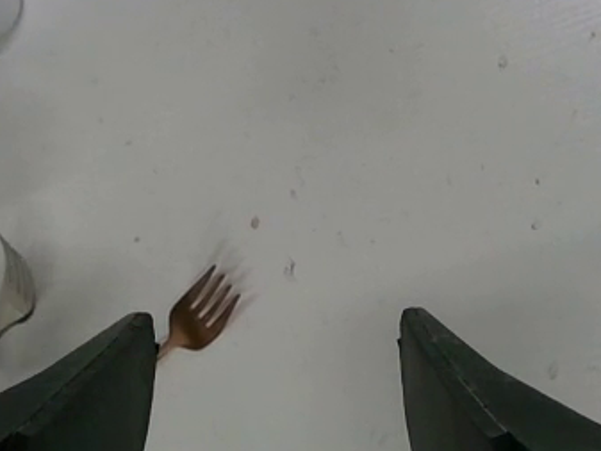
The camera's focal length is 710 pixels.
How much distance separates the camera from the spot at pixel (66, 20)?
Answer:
35.3 centimeters
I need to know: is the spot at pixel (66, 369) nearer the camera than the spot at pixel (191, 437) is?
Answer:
yep
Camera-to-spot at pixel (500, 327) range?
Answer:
28.7 centimeters
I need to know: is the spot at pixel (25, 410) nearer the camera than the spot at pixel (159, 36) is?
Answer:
yep
